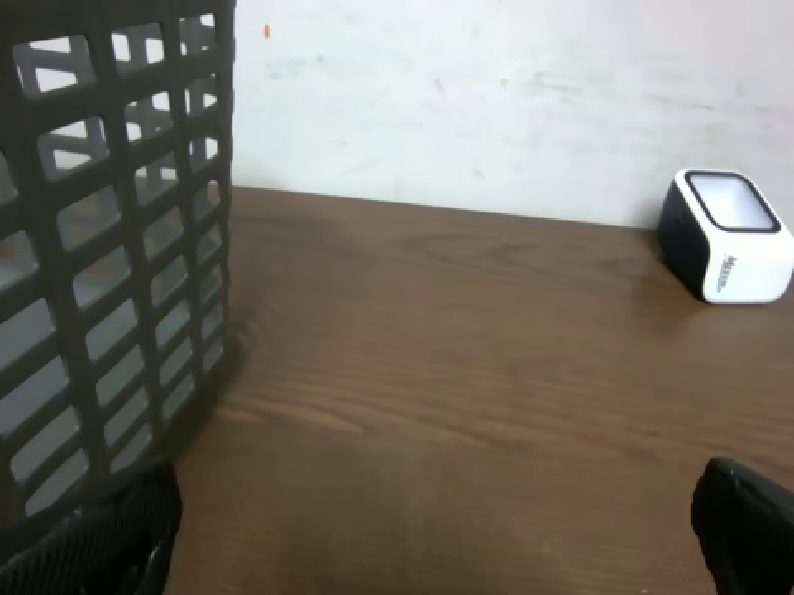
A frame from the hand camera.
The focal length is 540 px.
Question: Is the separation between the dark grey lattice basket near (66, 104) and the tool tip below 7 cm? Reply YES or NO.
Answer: NO

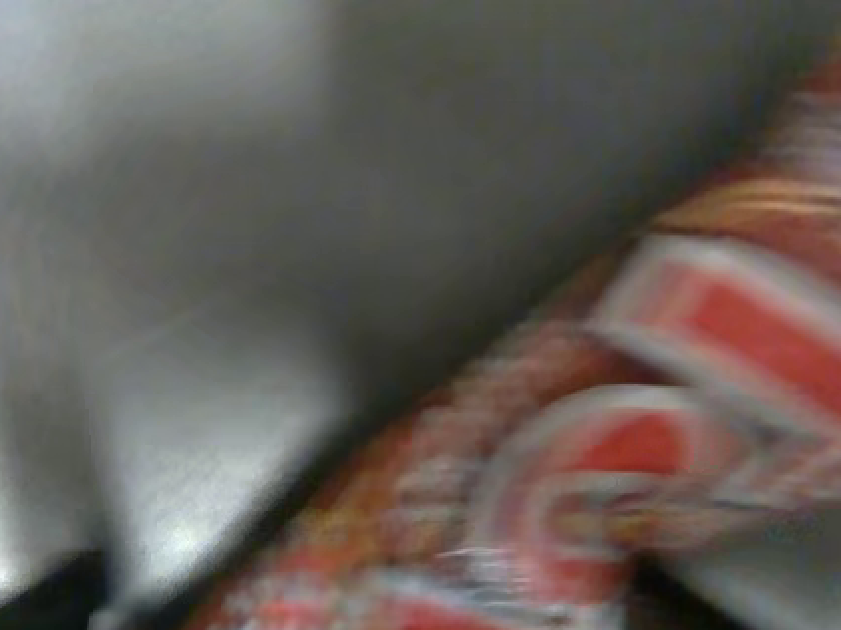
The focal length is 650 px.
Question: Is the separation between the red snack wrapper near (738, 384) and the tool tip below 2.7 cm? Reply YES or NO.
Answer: NO

